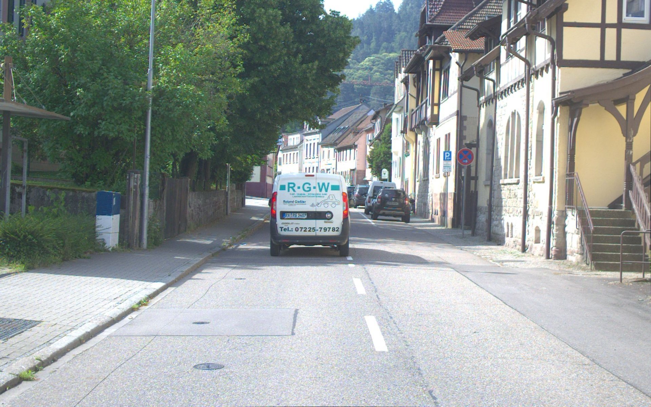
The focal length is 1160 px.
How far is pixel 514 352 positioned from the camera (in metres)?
11.2

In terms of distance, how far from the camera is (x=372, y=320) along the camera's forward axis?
13.6 metres

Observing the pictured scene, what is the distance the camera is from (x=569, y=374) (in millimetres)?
10018

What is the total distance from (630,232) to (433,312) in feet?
38.0

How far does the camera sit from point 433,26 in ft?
185

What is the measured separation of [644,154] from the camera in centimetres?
2670

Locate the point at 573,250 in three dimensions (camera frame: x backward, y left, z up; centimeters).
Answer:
(-2689, -579, -118)

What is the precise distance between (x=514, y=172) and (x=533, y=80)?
3953mm

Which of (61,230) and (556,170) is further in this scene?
(556,170)

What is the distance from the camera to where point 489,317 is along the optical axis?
570 inches

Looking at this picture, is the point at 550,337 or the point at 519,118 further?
the point at 519,118

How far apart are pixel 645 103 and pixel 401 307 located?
12998 millimetres

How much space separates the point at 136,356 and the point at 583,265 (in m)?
16.1

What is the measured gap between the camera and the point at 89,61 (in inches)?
975

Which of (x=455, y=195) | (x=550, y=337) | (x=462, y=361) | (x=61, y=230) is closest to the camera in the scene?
(x=462, y=361)

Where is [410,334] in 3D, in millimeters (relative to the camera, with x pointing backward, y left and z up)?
(-12387, -932, -1436)

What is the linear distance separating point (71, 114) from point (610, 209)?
12386 mm

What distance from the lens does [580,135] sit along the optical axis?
26.9 metres

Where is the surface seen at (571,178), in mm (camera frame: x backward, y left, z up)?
(-26890, -5734, 484)

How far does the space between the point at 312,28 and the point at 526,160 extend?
11.3 meters

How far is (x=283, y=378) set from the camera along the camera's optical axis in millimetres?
9300

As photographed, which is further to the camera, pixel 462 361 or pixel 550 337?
pixel 550 337

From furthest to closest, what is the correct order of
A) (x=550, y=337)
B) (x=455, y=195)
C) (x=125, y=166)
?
(x=455, y=195), (x=125, y=166), (x=550, y=337)
